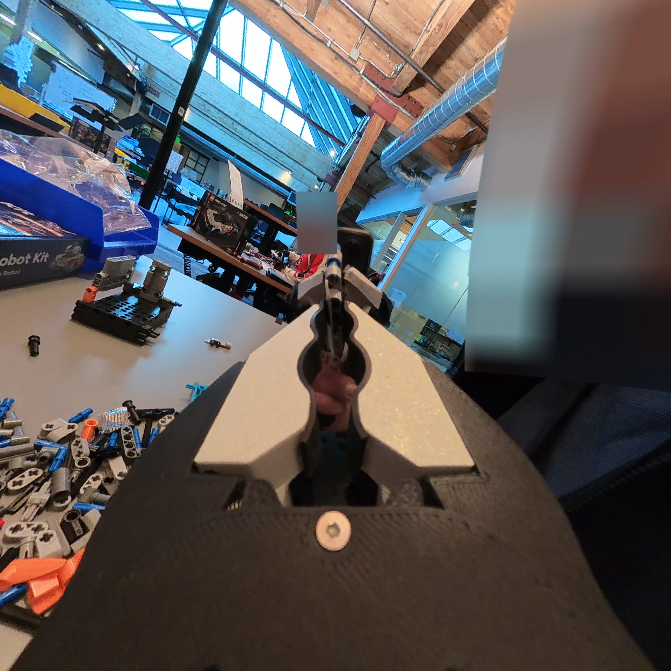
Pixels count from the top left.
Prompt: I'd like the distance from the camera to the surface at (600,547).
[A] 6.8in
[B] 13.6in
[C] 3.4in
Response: A

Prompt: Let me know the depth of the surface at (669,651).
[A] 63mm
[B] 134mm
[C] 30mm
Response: B

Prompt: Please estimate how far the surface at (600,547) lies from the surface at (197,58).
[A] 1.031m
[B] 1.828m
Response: B

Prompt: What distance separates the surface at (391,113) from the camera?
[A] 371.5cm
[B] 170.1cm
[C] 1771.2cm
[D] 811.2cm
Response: A

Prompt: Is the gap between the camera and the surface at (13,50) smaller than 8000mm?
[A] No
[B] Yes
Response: B

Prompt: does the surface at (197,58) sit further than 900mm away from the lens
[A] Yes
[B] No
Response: A

